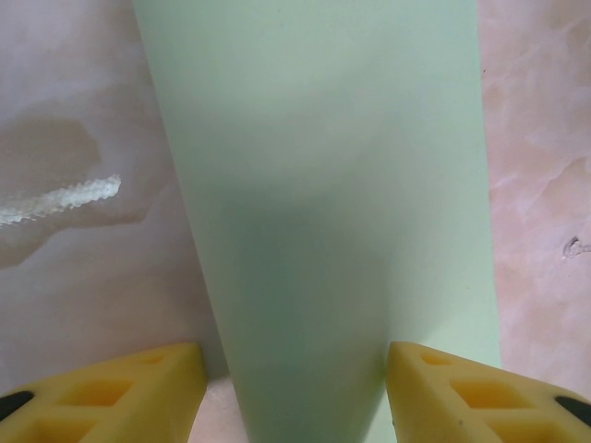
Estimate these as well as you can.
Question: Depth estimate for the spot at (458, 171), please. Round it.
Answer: 10cm

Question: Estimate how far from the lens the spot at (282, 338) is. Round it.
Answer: 9cm

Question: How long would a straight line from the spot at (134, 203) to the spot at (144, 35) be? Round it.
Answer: 4cm

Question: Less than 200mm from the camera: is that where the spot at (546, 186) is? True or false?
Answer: true

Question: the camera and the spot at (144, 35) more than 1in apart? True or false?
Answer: true

